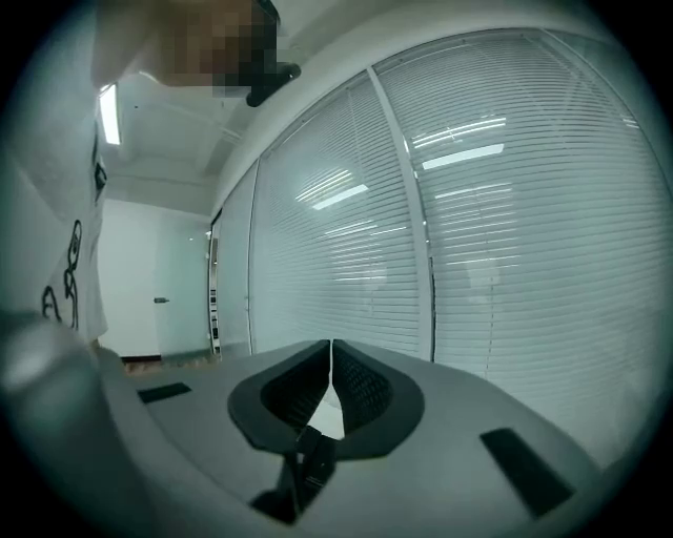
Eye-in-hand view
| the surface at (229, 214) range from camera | 153.8 centimeters |
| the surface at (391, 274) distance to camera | 45.7 centimeters |
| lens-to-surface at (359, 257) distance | 53.0 centimeters |
